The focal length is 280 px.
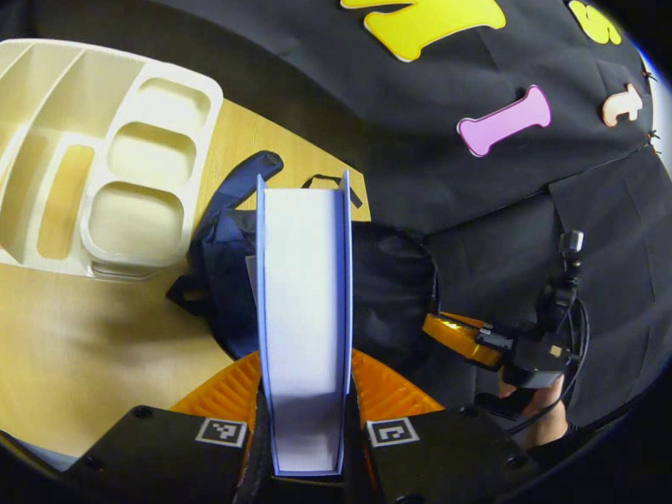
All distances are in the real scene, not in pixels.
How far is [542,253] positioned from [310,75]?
965mm

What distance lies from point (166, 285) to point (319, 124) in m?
0.518

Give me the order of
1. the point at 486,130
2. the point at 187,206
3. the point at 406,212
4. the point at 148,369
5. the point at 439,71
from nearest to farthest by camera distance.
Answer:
the point at 187,206
the point at 148,369
the point at 439,71
the point at 486,130
the point at 406,212

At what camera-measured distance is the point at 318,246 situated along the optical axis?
0.109 metres

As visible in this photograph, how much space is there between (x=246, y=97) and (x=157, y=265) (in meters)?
0.474

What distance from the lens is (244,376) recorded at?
0.351ft

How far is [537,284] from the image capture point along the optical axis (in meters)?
0.795

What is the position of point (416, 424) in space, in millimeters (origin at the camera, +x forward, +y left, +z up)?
(68, -28, -64)

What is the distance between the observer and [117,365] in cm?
23.3

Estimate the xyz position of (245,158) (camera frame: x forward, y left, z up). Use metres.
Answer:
(0.482, 0.176, 0.208)

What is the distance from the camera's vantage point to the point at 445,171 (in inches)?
29.88

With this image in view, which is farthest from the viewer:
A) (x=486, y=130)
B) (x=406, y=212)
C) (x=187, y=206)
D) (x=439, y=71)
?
(x=406, y=212)

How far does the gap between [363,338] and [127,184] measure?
1.032ft

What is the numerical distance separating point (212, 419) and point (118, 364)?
0.308 metres

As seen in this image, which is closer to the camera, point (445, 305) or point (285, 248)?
point (285, 248)

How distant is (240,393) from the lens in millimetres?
94

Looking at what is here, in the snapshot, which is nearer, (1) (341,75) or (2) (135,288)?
(2) (135,288)

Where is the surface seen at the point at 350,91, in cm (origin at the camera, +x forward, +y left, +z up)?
(47.2, -3.8, 37.8)

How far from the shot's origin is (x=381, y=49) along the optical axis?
368 millimetres

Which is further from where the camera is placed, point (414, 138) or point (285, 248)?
point (414, 138)

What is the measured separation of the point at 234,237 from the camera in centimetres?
37.0

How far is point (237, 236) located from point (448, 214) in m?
0.770

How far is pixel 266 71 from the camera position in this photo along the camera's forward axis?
0.398m
